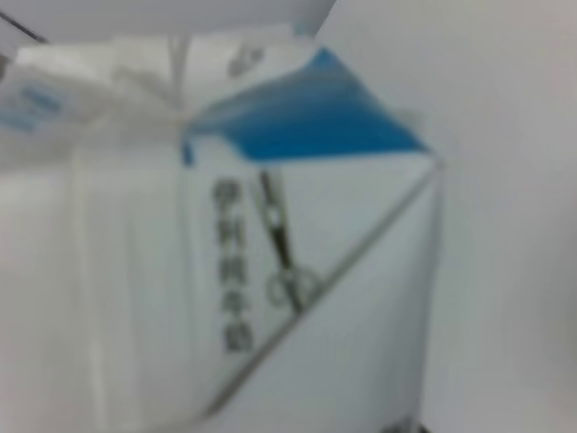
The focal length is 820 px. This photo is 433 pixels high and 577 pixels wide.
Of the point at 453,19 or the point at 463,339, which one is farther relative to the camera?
the point at 453,19

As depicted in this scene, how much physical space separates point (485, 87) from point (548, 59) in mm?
46

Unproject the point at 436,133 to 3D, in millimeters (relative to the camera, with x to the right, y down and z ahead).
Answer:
(102, -57, 566)

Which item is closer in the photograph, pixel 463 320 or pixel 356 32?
pixel 463 320

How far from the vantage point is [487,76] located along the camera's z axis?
555 mm

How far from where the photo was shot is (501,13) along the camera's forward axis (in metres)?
0.57

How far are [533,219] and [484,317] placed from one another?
63 millimetres

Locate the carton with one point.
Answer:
(201, 329)

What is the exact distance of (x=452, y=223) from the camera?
1.690ft

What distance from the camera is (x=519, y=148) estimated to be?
1.650 feet

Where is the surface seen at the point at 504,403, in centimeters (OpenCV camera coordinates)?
(11.4, 9.8, 42.7)

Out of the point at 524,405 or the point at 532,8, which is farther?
the point at 532,8

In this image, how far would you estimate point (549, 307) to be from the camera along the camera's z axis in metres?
0.43

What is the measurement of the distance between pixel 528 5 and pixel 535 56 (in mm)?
48

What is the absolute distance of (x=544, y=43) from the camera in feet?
1.74

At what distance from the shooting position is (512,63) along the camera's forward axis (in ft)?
1.78

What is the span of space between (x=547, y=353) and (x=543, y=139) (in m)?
0.14

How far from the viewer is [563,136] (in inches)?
18.98
